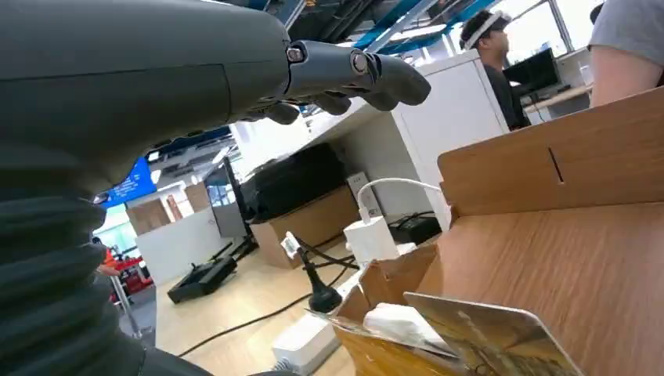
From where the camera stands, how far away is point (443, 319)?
12.2cm

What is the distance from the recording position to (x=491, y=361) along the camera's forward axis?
0.120 metres

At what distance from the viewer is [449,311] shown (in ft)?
0.375

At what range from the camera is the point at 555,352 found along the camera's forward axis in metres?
0.091

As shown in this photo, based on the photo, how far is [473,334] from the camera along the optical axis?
0.375 feet

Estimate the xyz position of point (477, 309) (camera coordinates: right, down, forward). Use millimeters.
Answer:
(41, 35, 101)

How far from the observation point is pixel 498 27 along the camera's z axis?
56.83 inches

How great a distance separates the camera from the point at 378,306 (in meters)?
0.254

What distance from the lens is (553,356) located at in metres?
0.092

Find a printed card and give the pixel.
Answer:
(494, 339)
